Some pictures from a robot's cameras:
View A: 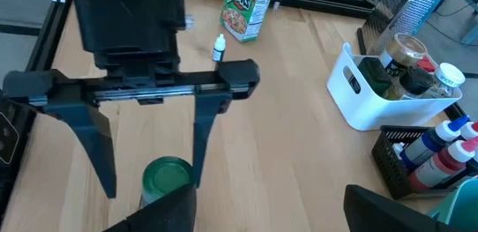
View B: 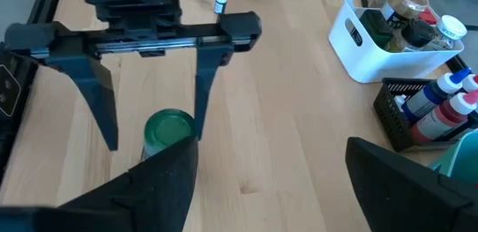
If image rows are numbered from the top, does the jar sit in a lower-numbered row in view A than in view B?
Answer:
no
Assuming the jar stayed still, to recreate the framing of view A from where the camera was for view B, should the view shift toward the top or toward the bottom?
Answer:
toward the top
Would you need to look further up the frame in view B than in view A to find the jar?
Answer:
yes
